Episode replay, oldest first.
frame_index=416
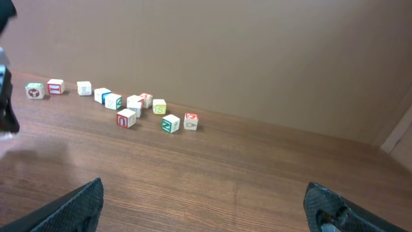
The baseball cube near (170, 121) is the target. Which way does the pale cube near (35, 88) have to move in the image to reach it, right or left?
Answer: Right.
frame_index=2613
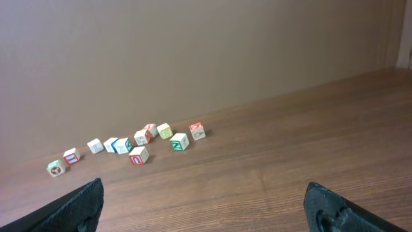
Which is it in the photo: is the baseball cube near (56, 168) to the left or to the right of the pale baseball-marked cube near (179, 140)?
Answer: Left.
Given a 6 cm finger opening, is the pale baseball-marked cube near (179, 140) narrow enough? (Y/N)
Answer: Y.
